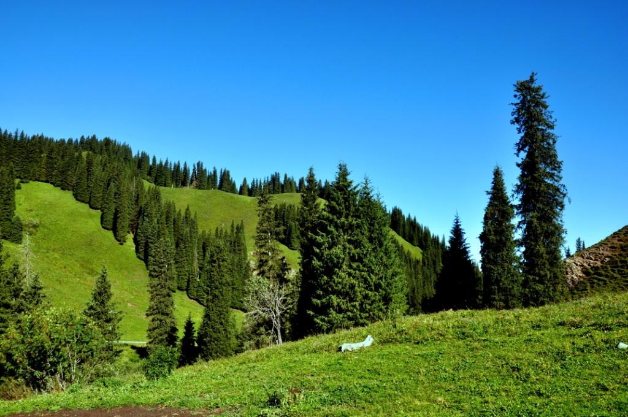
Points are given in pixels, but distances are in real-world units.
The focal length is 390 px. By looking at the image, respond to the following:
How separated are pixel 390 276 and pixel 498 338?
23962mm

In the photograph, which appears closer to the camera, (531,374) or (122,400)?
(531,374)

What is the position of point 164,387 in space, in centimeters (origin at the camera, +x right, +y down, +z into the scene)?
(-678, 812, 1775)

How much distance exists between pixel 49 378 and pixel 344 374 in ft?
71.1

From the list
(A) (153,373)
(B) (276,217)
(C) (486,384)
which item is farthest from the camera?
(B) (276,217)

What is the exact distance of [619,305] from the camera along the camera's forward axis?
16734 mm

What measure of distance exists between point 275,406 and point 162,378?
31.9ft

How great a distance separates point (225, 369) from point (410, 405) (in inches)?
479

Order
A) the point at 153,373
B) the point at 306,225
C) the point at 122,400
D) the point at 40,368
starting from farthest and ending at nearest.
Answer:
the point at 306,225
the point at 40,368
the point at 153,373
the point at 122,400

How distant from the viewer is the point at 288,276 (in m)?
47.0

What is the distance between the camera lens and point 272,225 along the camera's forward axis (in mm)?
47406

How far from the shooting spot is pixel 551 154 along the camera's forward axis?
35.3 metres

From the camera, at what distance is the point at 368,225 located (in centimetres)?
4062

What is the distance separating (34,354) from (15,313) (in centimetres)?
2616

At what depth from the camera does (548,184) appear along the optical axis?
114 feet

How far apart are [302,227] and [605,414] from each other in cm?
3535

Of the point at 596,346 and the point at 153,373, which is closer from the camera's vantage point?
the point at 596,346

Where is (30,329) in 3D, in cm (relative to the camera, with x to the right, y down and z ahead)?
(-1951, 831, 2694)

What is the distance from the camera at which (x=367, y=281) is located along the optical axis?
122 ft

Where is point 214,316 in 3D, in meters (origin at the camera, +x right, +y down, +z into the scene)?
(-13.86, 15.06, 54.69)

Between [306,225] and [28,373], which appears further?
[306,225]

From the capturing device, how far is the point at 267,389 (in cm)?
1477

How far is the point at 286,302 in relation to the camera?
151 feet
